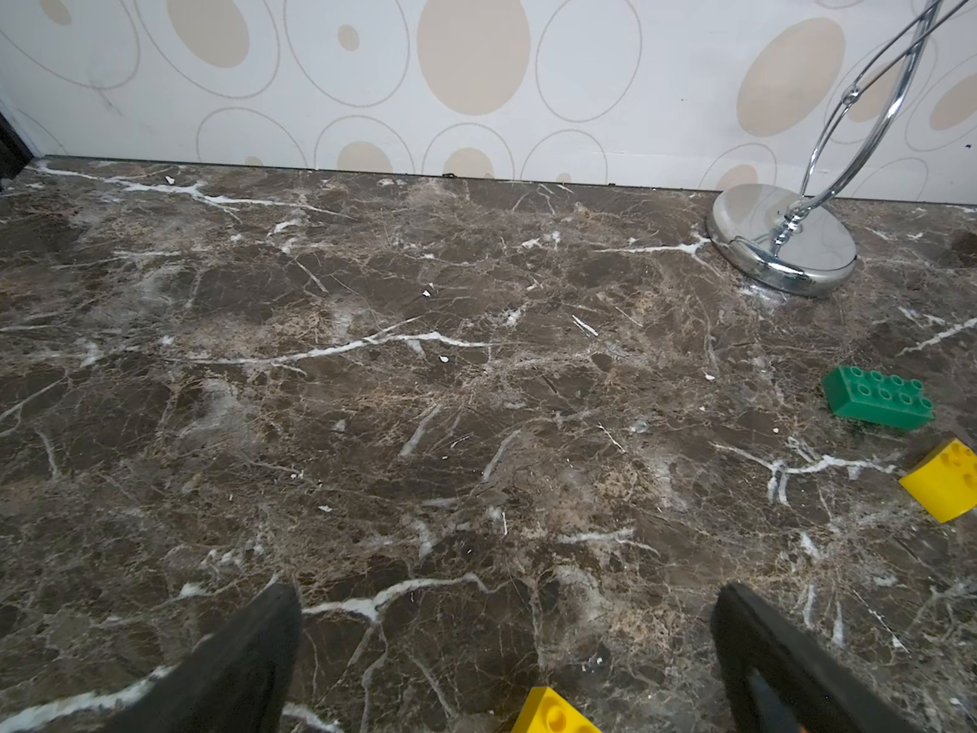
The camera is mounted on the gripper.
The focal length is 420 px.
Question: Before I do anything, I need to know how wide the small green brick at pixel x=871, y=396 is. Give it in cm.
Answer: 3.7 cm

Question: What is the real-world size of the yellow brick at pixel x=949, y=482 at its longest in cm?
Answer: 5.0 cm

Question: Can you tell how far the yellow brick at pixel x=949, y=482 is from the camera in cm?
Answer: 27.8 cm

